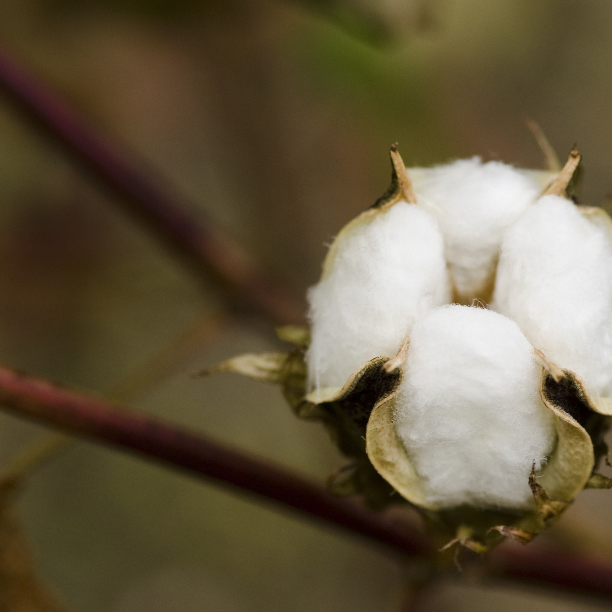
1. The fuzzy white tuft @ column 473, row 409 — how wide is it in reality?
18 millimetres
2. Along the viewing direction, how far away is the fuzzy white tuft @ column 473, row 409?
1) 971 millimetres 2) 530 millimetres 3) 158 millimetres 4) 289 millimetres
3
